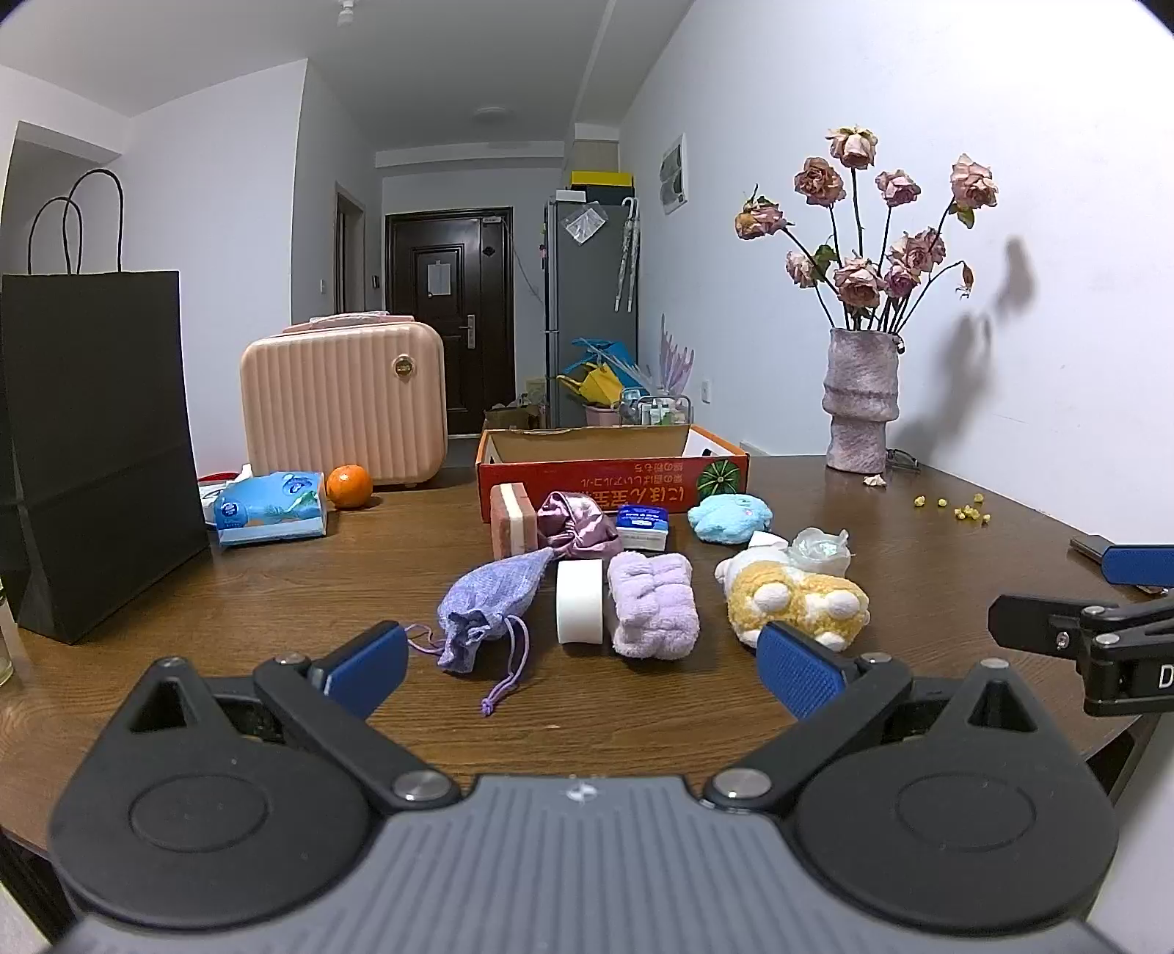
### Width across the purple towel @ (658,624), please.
That'd be about 2.0 in.

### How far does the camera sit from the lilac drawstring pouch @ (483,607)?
Roughly 13.1 in from the viewpoint.

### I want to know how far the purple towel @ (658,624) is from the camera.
13.5 in, roughly.

